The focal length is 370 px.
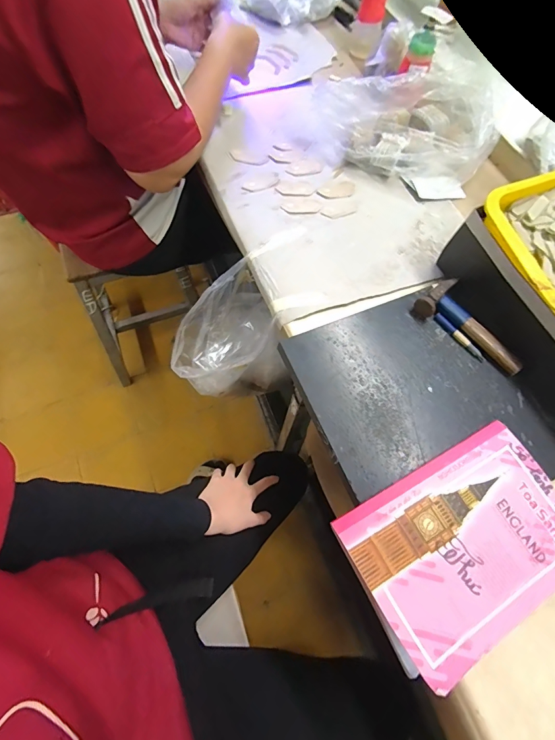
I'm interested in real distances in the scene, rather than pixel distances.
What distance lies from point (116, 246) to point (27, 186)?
0.158 m

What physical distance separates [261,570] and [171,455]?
17.09 inches

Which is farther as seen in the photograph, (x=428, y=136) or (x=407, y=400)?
(x=428, y=136)

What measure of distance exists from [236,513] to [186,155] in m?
0.539

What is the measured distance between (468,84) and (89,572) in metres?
0.939

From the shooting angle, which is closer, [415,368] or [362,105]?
[415,368]

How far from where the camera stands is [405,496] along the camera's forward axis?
0.416m

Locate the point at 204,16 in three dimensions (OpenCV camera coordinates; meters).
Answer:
(-0.137, -0.662, 0.695)

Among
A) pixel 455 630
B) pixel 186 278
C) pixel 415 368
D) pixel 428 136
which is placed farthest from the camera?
pixel 186 278

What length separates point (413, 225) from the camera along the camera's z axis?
24.90 inches

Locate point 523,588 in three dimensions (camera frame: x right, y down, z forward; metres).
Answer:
(0.254, 0.225, 0.382)

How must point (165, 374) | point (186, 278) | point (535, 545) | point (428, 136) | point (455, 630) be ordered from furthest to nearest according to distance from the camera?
point (165, 374) → point (186, 278) → point (428, 136) → point (535, 545) → point (455, 630)

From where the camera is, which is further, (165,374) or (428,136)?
(165,374)

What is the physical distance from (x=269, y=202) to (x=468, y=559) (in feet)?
1.912

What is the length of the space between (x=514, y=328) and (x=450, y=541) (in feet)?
1.028

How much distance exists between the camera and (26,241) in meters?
1.351

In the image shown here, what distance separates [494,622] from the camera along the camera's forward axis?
367 millimetres

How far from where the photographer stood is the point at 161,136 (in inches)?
19.99

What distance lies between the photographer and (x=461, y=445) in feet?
1.465

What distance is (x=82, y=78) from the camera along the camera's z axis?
1.402 ft

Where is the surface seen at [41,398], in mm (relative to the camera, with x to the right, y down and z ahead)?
(-762, 90, 1197)

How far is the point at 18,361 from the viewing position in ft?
4.104

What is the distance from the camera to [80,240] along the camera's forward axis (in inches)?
26.58
